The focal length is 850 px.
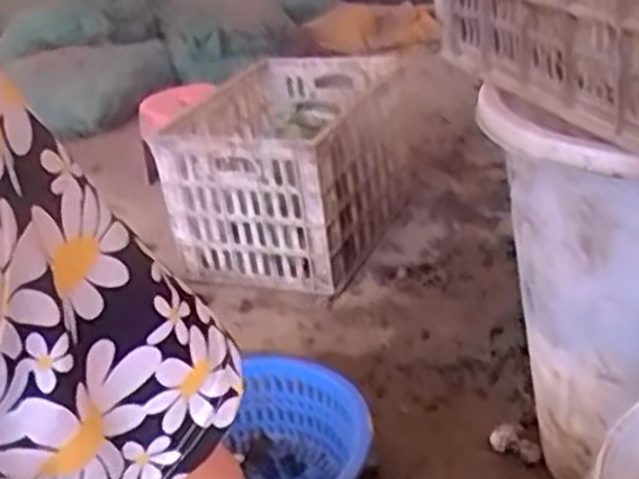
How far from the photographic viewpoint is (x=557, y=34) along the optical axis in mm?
799

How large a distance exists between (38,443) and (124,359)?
0.042 meters

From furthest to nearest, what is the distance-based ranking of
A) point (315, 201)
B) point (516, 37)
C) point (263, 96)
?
point (263, 96) > point (315, 201) > point (516, 37)

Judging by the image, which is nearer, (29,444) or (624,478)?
(29,444)

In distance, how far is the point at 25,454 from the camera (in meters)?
0.259

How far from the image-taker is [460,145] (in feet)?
8.046

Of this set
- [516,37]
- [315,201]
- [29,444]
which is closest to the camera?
[29,444]

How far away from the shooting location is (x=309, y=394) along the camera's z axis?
3.904ft

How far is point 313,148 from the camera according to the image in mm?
1480

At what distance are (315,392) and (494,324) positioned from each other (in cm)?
44.2

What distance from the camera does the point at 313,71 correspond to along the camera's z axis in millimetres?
2044

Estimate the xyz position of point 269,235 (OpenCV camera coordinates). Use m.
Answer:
(-0.096, -0.008, 1.632)

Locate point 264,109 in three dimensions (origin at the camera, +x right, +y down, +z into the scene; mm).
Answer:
(-134, -319, 2089)

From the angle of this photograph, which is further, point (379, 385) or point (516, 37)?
point (379, 385)

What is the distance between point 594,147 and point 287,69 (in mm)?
1385

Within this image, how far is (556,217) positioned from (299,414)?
1.687ft

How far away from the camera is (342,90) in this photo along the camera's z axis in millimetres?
2018

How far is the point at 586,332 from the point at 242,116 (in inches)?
47.86

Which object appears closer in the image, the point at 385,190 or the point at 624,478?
the point at 624,478

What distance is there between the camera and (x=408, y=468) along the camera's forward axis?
3.922 feet

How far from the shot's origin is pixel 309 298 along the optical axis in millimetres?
1602

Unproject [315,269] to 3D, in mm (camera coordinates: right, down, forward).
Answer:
(-7, 57, 1619)

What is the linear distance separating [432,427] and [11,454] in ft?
3.464
